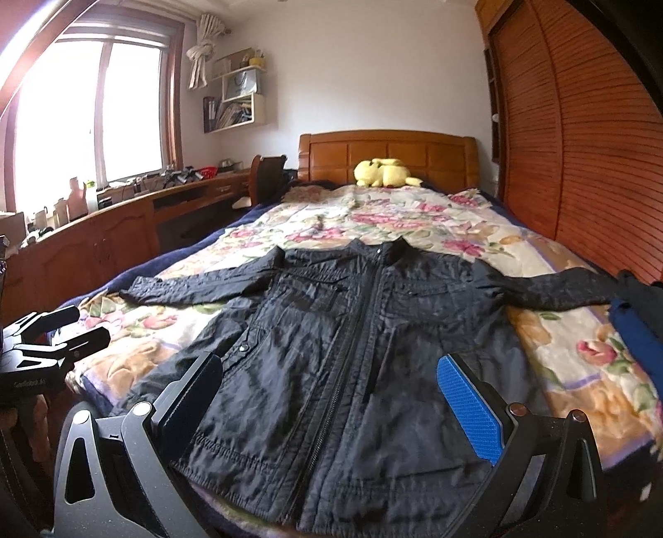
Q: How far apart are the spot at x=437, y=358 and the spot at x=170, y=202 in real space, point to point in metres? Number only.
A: 1.631
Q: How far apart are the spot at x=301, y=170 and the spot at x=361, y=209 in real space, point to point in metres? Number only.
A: 0.895
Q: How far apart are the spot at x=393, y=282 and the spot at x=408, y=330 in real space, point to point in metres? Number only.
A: 0.182
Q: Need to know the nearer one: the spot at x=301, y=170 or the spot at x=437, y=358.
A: spot at x=437, y=358
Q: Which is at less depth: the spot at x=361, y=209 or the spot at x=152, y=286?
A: spot at x=152, y=286
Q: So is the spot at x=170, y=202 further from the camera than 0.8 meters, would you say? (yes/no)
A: Yes
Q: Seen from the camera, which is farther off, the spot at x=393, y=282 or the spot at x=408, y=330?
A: spot at x=393, y=282
